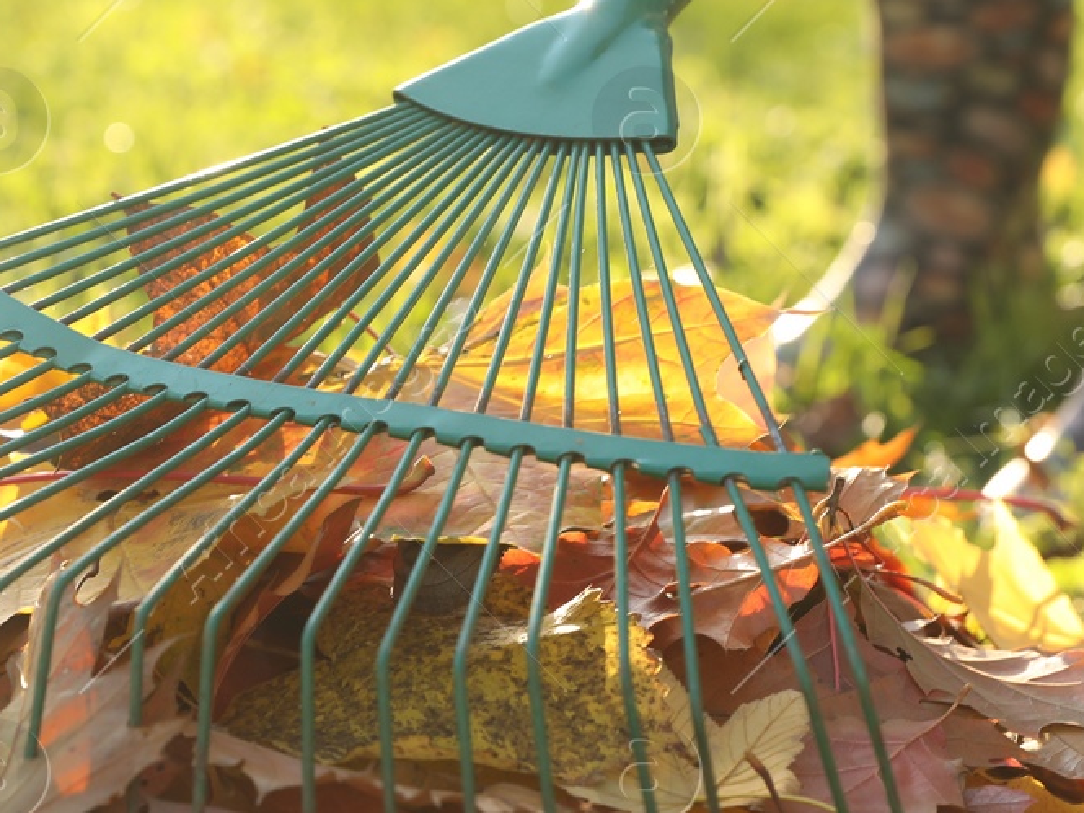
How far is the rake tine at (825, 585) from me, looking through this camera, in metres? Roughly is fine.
Roughly 0.77 metres from the viewpoint.
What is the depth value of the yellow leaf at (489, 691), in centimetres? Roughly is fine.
81 centimetres, roughly.
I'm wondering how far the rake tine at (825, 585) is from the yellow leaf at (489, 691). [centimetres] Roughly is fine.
About 11 centimetres.
